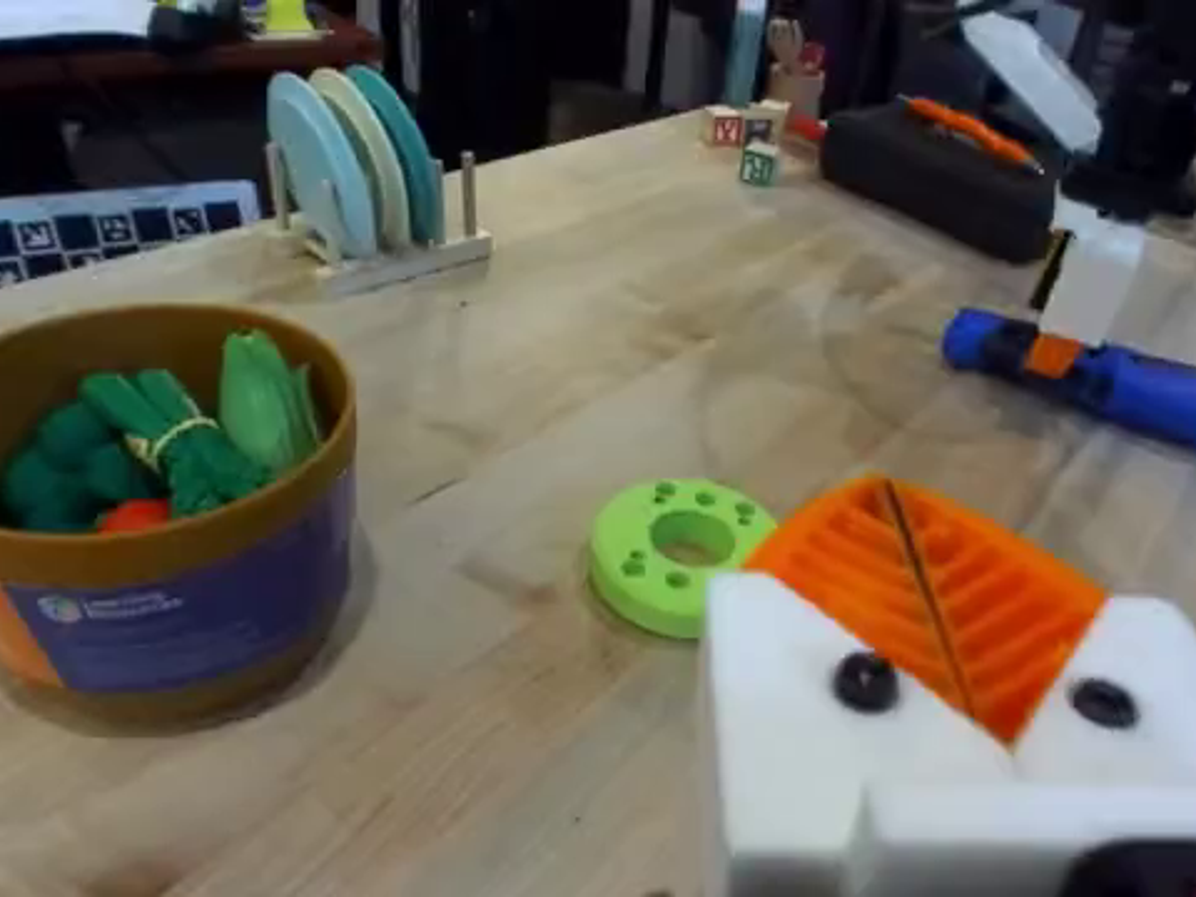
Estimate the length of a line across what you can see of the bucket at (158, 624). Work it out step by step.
Real size ≈ 15.2 cm
Opposite edges: (118, 310), (118, 721)
Apparent size = 721 - 310 = 411 px
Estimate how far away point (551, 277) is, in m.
0.634
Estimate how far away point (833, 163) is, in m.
0.854
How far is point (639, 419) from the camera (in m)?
0.508
